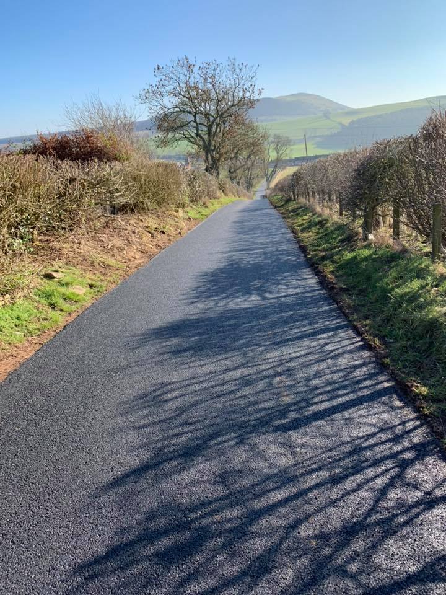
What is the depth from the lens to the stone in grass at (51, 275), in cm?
753.5
